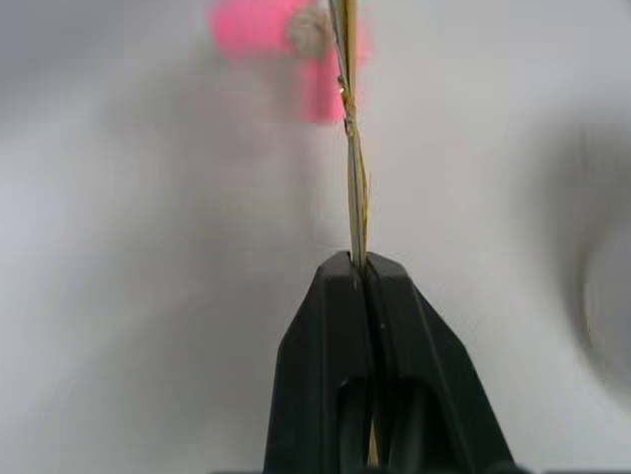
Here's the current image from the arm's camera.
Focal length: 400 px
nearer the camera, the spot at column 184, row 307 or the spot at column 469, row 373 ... the spot at column 469, row 373
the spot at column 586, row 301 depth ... 5.0 inches
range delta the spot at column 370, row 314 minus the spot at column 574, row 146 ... -2.6 inches
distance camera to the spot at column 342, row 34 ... 3.5 inches
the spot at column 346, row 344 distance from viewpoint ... 2.6 inches
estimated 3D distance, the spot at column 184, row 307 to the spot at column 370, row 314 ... 2.5 inches
